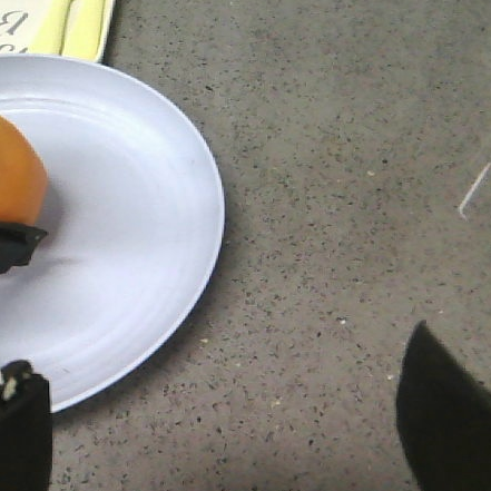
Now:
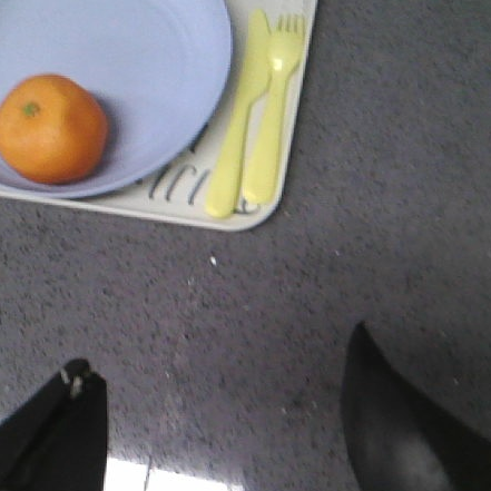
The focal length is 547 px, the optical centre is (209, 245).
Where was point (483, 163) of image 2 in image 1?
[294, 43]
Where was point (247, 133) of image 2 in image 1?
[70, 20]
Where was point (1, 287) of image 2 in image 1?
out of view
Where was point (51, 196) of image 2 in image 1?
out of view
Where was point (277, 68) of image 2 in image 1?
out of view
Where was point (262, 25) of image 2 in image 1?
out of view
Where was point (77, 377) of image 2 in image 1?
on the gripper
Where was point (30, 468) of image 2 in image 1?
on the gripper
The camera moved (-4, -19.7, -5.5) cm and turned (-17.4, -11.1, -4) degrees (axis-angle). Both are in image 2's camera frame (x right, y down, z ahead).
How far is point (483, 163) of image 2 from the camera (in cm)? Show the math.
Same point in image 1: (294, 43)
Lens distortion: small
Without the rotation = (294, 43) rotated by (17.4, 11.1, 4) degrees = (461, -186)
Shift in y = -186 - 163 = -349 px
Pixels from centre = -186 - 245 = -431 px
Depth = (focal length * move down - pixels from centre * move ahead) / shift = (547 * (-19.7) - (-431) * (-5.5)) / (-349) = (-10775.9 - 2370.5) / (-349) = -13146.4 / (-349) = 37.7 cm
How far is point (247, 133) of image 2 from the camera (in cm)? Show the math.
Same point in image 1: (70, 20)
Lens distortion: small
Without the rotation = (70, 20) rotated by (17.4, 11.1, 4) degrees = (188, -206)
Shift in y = -206 - 133 = -339 px
Pixels from centre = -206 - 245 = -451 px
Depth = (focal length * move down - pixels from centre * move ahead) / shift = (547 * (-19.7) - (-451) * (-5.5)) / (-339) = (-10775.9 - 2480.5) / (-339) = -13256.4 / (-339) = 39.1 cm
